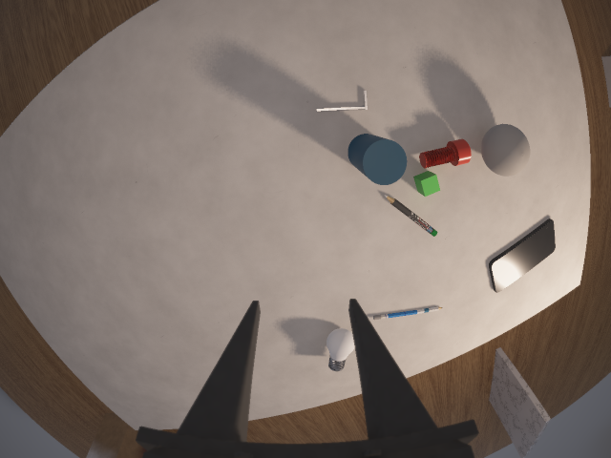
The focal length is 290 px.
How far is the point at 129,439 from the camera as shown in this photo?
1.553 meters

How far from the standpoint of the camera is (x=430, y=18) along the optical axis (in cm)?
26.9

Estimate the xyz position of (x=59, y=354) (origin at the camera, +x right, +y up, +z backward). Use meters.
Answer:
(-0.540, -0.276, -0.446)

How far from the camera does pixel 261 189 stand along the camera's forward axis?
1.122ft

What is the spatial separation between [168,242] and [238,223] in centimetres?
10.2

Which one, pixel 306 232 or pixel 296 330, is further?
pixel 296 330

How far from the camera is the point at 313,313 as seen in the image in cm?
41.5

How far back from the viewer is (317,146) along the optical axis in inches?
12.85

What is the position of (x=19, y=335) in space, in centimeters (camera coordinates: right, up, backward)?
(-229.6, -85.5, -145.6)

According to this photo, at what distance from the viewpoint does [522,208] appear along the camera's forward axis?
370mm

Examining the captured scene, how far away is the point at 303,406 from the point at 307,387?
0.067m

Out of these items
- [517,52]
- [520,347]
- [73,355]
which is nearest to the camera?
[517,52]

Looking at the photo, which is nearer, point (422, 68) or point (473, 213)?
point (422, 68)

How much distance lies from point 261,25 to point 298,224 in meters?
0.242

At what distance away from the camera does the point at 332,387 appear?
1.598ft

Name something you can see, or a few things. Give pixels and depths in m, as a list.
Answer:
- block [427,183]: 0.326 m
- bulb [339,347]: 0.392 m
- ball [505,150]: 0.277 m
- hex key [347,107]: 0.307 m
- cylinder [377,158]: 0.262 m
- bolt [447,155]: 0.312 m

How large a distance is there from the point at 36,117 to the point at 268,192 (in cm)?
36.8

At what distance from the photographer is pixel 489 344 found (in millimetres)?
1634
